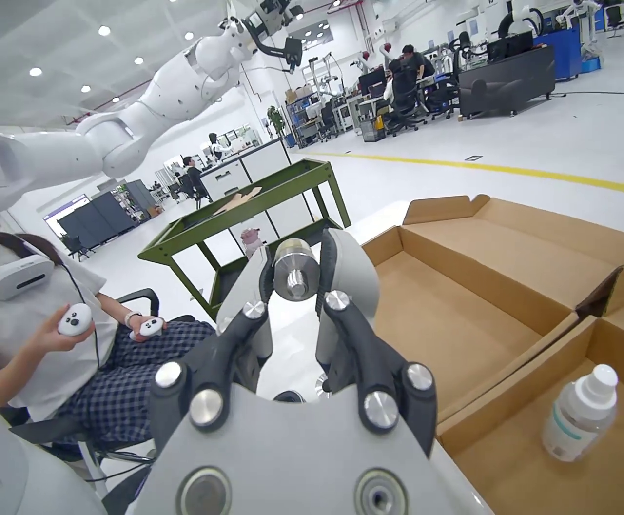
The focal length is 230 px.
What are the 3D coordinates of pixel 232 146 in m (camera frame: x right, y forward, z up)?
(-1.640, 5.398, 2.302)

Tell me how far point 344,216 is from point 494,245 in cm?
51.4

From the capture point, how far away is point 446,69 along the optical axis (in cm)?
356.1

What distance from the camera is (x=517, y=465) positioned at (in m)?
0.191

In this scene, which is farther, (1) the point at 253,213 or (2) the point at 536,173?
(2) the point at 536,173

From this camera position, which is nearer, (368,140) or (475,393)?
(475,393)

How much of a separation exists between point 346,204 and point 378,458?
2469 mm

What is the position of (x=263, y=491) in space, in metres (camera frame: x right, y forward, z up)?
(-0.008, 0.043, -0.049)

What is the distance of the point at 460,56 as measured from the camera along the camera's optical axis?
3.227 metres

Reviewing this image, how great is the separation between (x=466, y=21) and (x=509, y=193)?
360.9 centimetres

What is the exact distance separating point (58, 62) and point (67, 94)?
1135 millimetres

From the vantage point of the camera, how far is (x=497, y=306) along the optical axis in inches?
12.70

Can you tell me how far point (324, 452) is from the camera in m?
0.049

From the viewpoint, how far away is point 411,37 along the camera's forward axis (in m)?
4.513

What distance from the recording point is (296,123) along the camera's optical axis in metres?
5.534

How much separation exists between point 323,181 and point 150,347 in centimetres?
75.7

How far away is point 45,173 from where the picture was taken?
356 millimetres

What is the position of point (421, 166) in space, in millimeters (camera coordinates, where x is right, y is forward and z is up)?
(1264, 2425, 841)

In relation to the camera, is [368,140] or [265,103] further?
[265,103]

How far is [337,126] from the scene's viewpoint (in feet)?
18.061

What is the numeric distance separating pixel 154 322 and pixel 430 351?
0.791m

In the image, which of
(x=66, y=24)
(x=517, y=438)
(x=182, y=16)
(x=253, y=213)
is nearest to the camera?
(x=517, y=438)

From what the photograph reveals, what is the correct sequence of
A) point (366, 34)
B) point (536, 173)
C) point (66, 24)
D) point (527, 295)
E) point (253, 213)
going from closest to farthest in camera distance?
point (527, 295) → point (253, 213) → point (536, 173) → point (66, 24) → point (366, 34)
